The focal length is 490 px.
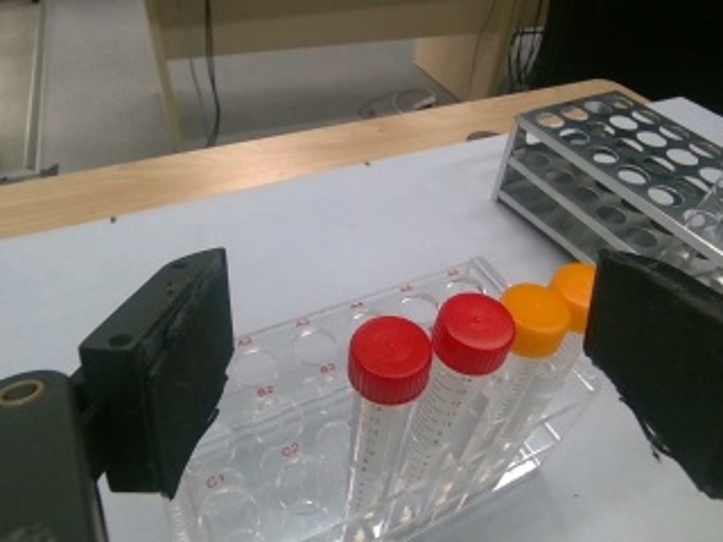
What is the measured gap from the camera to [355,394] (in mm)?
128

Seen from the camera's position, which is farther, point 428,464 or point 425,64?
point 425,64

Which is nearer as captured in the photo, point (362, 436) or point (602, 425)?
point (362, 436)

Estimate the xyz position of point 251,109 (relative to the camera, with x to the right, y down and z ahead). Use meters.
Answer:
(-0.429, -0.633, 1.917)

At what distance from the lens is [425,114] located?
527mm

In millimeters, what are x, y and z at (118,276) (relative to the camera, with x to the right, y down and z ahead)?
(-151, 4, 304)

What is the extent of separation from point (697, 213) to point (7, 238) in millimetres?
442

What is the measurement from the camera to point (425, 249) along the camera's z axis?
34.0 centimetres

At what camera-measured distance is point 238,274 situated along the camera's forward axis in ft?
1.02

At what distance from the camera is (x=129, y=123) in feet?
5.94

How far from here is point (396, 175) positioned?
404 millimetres

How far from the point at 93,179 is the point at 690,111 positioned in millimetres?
594

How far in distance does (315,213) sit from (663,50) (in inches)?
46.29

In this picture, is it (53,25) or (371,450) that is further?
(53,25)

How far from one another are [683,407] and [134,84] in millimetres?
2348

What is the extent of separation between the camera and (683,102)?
539mm

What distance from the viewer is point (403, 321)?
0.13 metres
